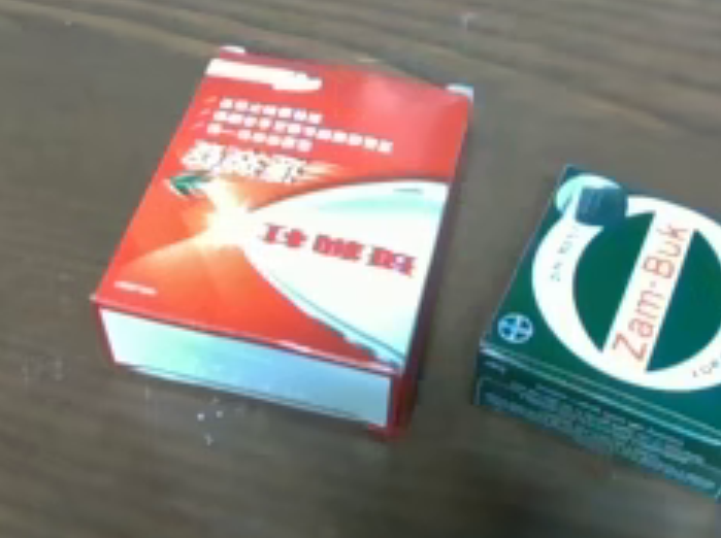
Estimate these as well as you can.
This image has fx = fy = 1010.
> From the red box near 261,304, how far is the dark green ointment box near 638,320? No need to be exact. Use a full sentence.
Between the red box near 261,304 and the dark green ointment box near 638,320, the distance is 8 centimetres.
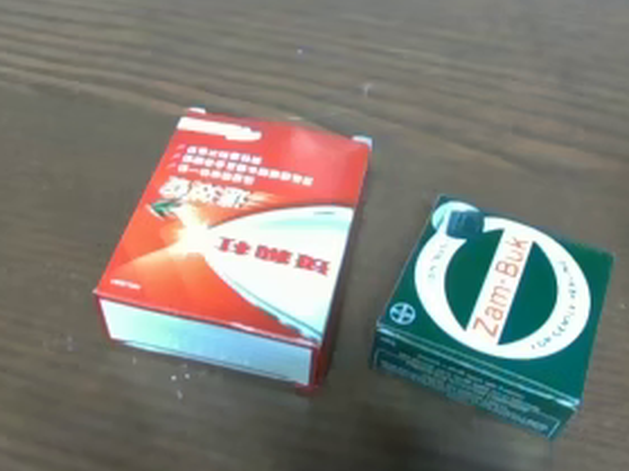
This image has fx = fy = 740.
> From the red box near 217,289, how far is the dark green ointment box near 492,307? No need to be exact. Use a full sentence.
Between the red box near 217,289 and the dark green ointment box near 492,307, the distance is 8 centimetres.
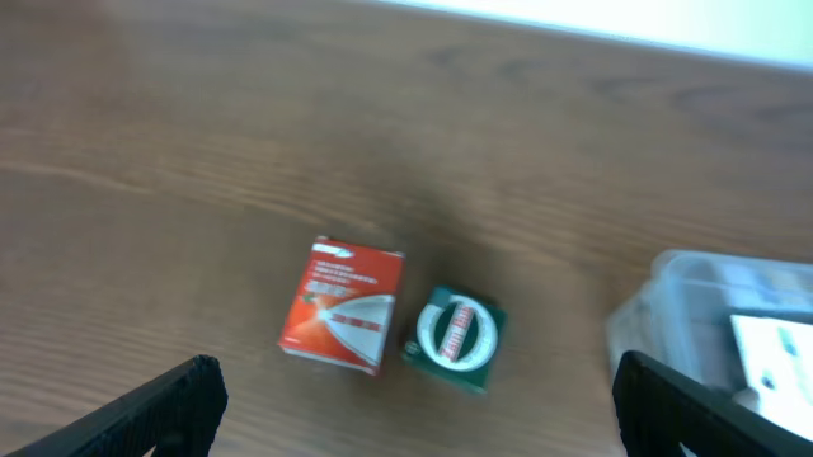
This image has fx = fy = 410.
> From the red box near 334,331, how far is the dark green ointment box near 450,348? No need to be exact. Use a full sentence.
Between the red box near 334,331 and the dark green ointment box near 450,348, the distance is 8 centimetres.
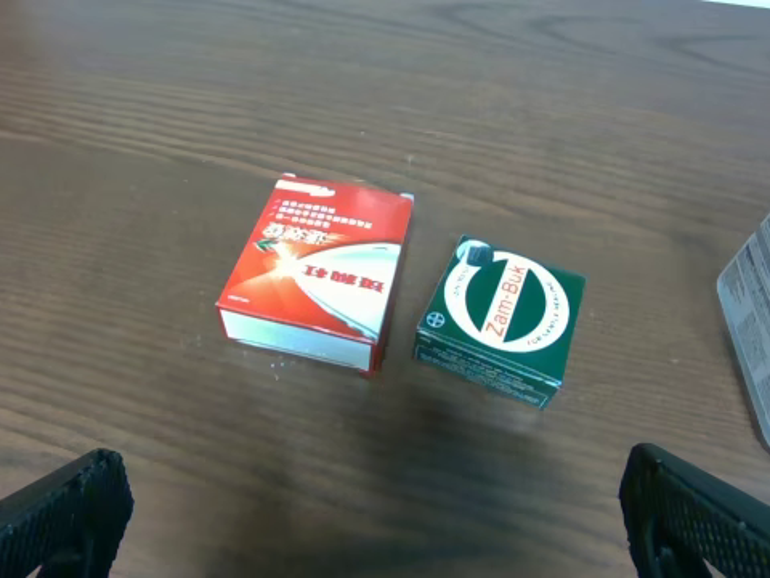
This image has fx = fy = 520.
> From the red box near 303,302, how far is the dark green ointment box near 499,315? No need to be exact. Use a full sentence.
Between the red box near 303,302 and the dark green ointment box near 499,315, the distance is 8 centimetres.
